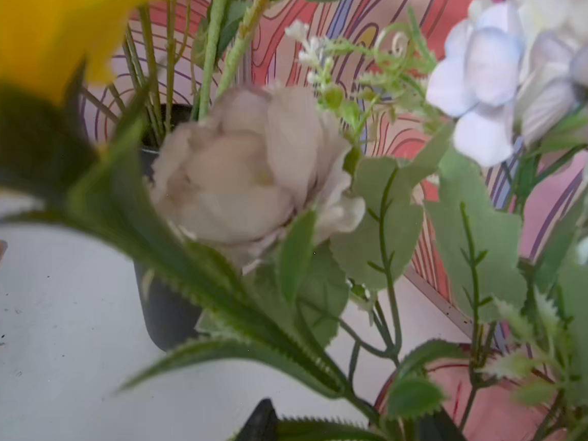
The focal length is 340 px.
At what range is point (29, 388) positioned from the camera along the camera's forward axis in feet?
1.111

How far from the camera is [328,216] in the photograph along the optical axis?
0.305ft

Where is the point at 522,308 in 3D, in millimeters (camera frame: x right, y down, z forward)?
(73, 26, 99)

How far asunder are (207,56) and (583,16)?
24.0 centimetres

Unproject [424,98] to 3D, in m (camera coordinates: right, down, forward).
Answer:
(0.046, -0.039, 0.114)

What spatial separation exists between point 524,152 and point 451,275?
46 mm

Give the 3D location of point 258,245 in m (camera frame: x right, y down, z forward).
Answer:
(-0.009, 0.006, 0.094)

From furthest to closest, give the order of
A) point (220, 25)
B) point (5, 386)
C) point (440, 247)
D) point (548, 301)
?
1. point (5, 386)
2. point (220, 25)
3. point (440, 247)
4. point (548, 301)

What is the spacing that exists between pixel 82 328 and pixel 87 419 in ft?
0.298

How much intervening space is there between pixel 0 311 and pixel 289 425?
1.349ft

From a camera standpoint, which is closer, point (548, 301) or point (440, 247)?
point (548, 301)

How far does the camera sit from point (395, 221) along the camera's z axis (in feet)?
0.381

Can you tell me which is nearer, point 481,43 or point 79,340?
point 481,43

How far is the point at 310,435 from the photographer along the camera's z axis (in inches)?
4.01

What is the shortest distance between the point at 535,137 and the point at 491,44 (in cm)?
2.9

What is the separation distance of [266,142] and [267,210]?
0.054 feet

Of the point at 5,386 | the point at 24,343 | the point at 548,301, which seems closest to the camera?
the point at 548,301

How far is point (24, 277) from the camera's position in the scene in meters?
0.425

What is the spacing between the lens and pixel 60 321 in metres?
0.387

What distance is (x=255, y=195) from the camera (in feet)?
0.297

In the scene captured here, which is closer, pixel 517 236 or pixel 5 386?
pixel 517 236

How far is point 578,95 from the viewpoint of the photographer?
3.46 inches

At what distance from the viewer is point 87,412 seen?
32.5 centimetres
